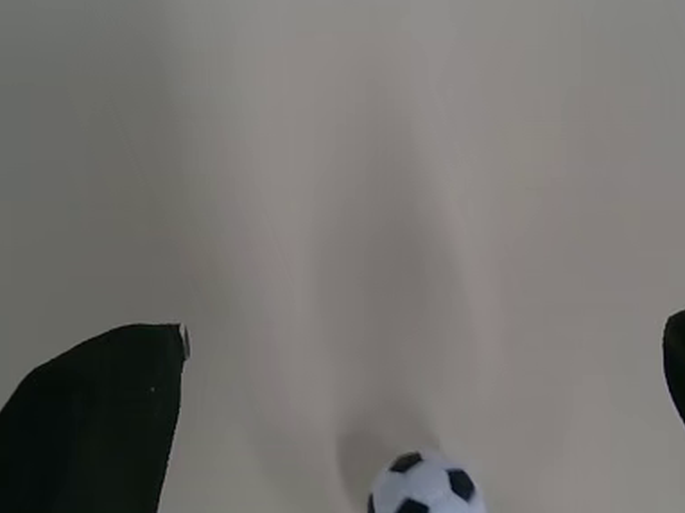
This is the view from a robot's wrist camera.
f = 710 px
Q1. Which object lies further away from the lens, the soccer ball at pixel (427, 512) or the point at (443, 189)?
A1. The point at (443, 189)

Q2. Tell me if the point at (416, 370) is nearer to the camera than 200 millimetres.
A2. Yes

Q3. Find the distance between the point at (131, 499) and the camera. Roughly is fine. Write numbers in words.
A3. Eighty millimetres

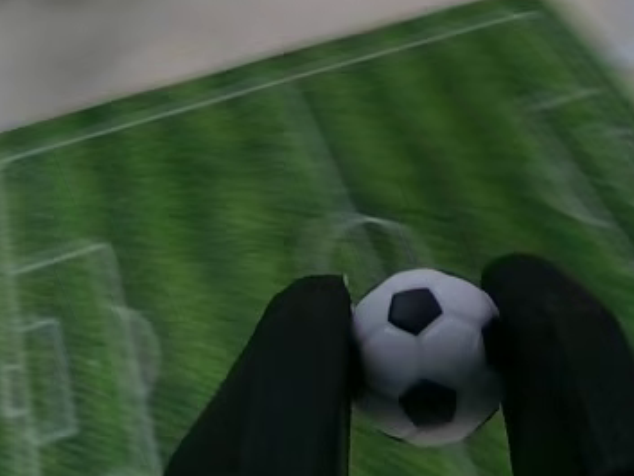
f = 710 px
Q4. Which object lies further away from the lens, the point at (541, 92) or the soccer ball at pixel (428, 358)?
A4. The point at (541, 92)

Q5. Tell me if the point at (13, 437) is nearer to the camera than 500 millimetres.
A5. Yes

Q6. Find the distance between the point at (433, 110) and the camera. Roughly is fine. Write numbers in words.
A6. Two hundred forty-five millimetres

